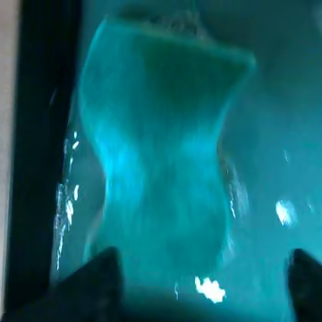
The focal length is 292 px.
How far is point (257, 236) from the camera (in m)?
0.17
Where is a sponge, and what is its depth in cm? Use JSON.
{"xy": [162, 161], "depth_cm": 12.8}
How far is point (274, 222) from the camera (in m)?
0.16
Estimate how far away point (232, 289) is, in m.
0.18
